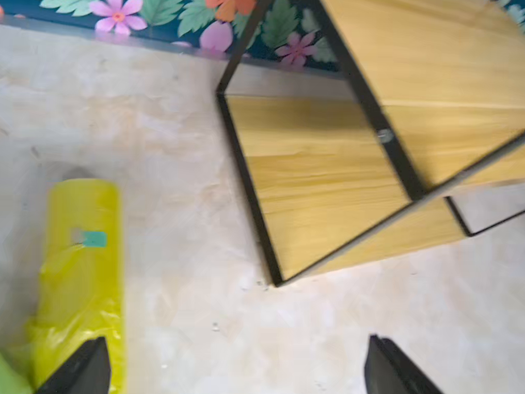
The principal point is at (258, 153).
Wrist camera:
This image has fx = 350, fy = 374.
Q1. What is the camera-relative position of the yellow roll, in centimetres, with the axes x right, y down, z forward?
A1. -9.8, 8.2, 20.7

